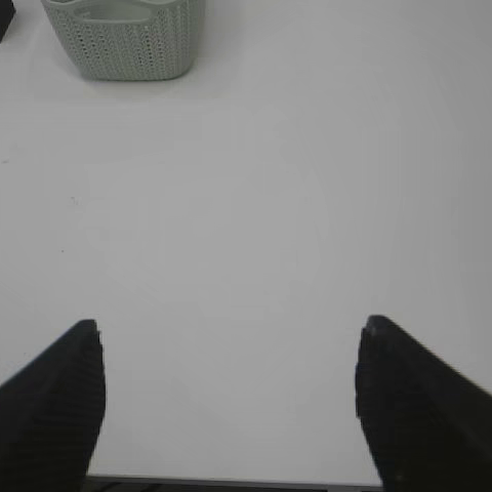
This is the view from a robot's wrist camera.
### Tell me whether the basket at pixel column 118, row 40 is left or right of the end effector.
left

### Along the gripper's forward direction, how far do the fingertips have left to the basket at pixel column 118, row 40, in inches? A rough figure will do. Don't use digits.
sixteen inches

